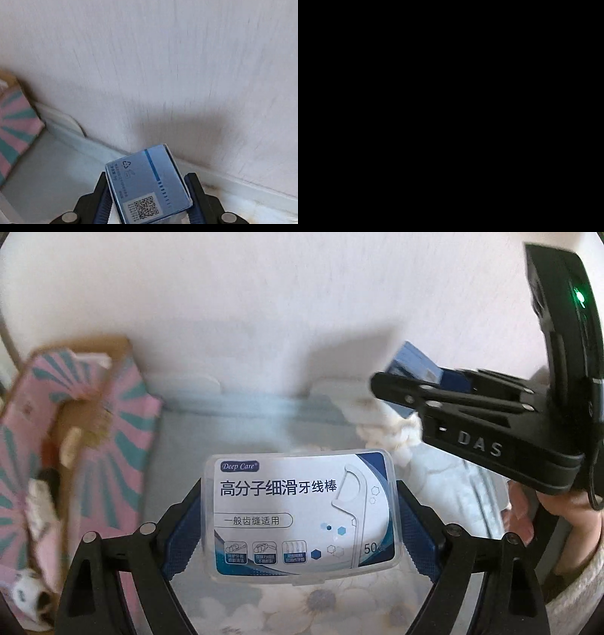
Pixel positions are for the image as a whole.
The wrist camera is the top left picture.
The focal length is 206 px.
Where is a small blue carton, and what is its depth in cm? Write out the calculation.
Position in the image: (148, 192)
Edges: (112, 199), (180, 175)
Size in pixels = √((180 - 112)² + (199 - 175)²) = 72 px
Actual size ≈ 3.6 cm
Depth = focal length × actual size / size in pixels = 206 × 3.6 / 72 = 10.3 cm
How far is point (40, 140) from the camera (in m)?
0.318
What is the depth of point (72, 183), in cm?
27.0
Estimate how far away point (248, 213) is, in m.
0.216
